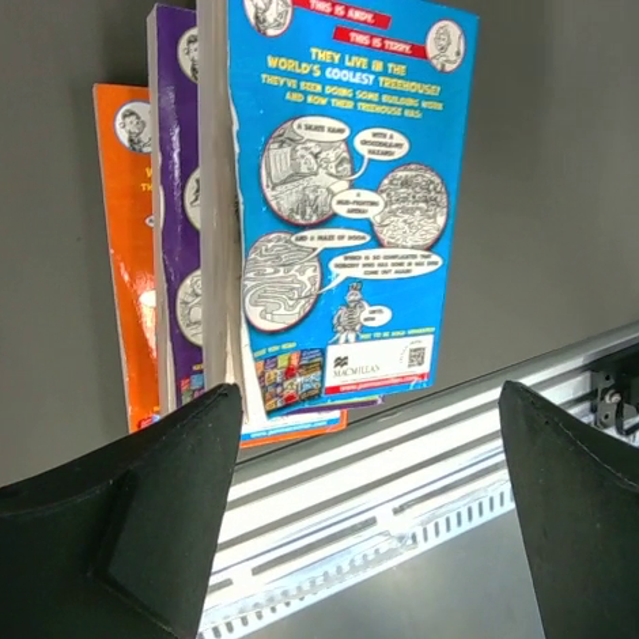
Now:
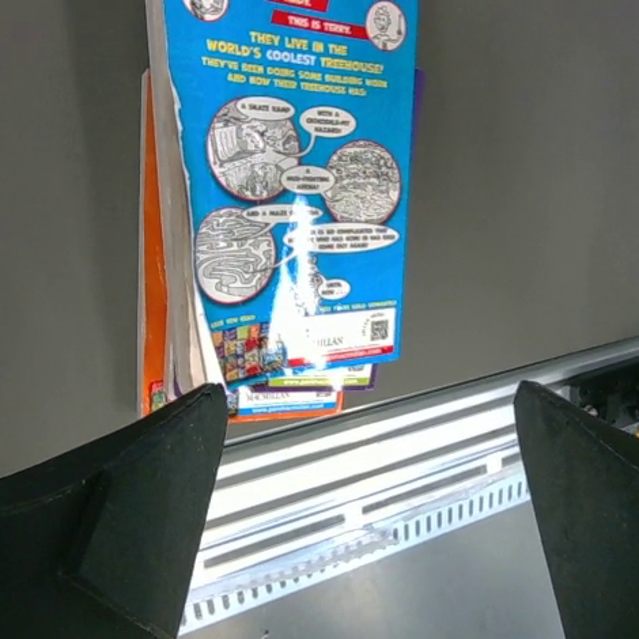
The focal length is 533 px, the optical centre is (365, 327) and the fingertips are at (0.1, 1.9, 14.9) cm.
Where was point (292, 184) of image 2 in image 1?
[342, 208]
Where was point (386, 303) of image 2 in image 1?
[425, 330]
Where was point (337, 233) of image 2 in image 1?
[383, 258]
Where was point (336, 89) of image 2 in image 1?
[392, 110]
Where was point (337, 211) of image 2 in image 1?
[385, 236]
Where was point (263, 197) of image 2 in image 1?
[312, 222]
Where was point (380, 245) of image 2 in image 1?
[423, 271]
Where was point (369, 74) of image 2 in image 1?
[425, 95]
